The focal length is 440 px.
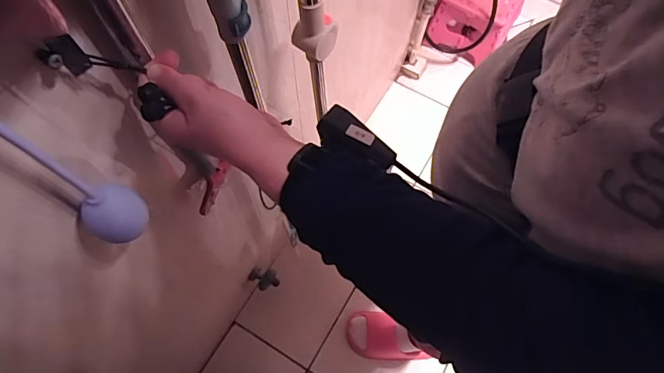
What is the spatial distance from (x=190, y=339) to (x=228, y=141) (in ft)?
2.453

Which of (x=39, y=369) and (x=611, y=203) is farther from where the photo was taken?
(x=39, y=369)

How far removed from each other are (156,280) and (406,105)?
105.4 cm

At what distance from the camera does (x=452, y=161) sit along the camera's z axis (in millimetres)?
367

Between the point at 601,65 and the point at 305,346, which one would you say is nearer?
the point at 601,65

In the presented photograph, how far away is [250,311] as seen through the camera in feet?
3.662

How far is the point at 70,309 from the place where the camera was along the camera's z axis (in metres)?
0.479

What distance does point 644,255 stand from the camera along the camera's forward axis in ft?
0.541

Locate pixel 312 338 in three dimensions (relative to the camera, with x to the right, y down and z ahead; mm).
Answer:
(-49, 390, 1120)

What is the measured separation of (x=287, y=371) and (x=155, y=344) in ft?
1.441

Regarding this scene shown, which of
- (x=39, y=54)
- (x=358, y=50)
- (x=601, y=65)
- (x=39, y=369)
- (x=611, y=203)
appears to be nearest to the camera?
(x=611, y=203)

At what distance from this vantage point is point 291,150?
33.8 centimetres

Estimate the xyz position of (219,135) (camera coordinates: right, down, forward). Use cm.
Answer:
(-8.6, -3.9, 33.4)

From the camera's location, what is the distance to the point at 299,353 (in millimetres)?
1125

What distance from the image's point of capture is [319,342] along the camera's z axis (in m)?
1.119

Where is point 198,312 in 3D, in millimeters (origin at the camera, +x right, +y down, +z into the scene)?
(-271, 257, 887)

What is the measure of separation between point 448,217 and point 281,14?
38.1cm

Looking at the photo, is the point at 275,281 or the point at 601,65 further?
the point at 275,281

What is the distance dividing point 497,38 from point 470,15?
0.111 meters

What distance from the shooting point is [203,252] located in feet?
2.451

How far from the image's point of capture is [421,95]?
1464mm

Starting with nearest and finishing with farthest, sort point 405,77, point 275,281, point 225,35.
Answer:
1. point 225,35
2. point 275,281
3. point 405,77

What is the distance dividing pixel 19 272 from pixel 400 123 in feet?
4.003
